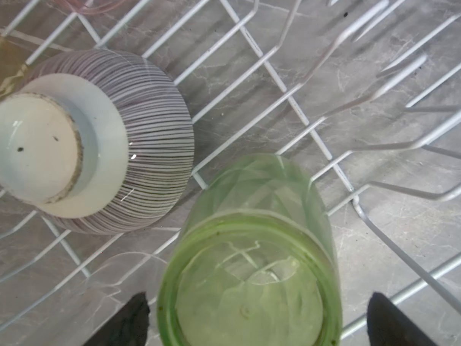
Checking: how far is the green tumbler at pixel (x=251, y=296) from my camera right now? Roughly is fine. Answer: 0.09 m
